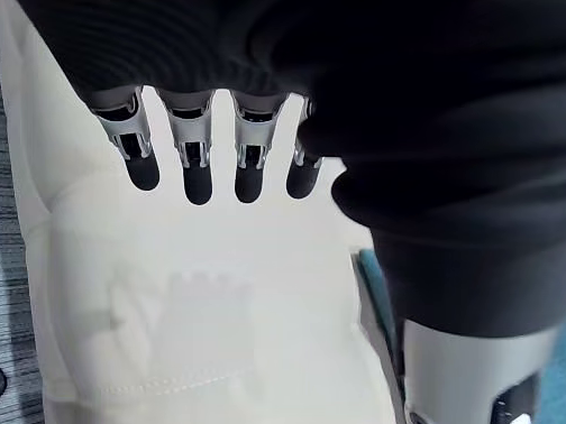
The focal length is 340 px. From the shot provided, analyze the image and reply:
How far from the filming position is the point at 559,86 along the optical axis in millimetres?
42

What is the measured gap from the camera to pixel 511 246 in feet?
0.16

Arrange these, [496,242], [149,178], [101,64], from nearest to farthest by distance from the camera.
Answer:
1. [496,242]
2. [101,64]
3. [149,178]

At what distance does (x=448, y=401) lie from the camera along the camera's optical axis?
0.06m

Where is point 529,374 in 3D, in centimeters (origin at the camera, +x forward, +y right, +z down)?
(6.1, 4.4, 2.9)

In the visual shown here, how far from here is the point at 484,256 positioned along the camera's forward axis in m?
0.05

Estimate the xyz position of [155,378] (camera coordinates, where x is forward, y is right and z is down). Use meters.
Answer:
(0.241, -0.096, 0.126)

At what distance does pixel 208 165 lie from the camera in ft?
0.51

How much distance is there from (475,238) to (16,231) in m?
0.67

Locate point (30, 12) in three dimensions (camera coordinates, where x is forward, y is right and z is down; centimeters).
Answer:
(6.2, -4.5, -3.6)

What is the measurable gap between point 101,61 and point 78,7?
0.051 ft

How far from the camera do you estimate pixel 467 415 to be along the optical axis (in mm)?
63

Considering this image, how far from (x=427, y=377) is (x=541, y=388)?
0.41 m

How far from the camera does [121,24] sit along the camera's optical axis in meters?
0.06

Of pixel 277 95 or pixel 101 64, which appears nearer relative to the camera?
pixel 101 64

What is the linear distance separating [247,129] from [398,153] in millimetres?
96

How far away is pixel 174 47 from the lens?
6.8 centimetres

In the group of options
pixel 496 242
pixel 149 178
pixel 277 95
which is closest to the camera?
pixel 496 242

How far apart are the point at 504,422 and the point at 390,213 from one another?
0.05 metres

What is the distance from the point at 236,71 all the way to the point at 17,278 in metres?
0.62

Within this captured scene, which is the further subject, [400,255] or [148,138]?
[148,138]

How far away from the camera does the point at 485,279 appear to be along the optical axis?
0.170 feet

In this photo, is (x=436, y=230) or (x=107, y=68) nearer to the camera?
(x=436, y=230)
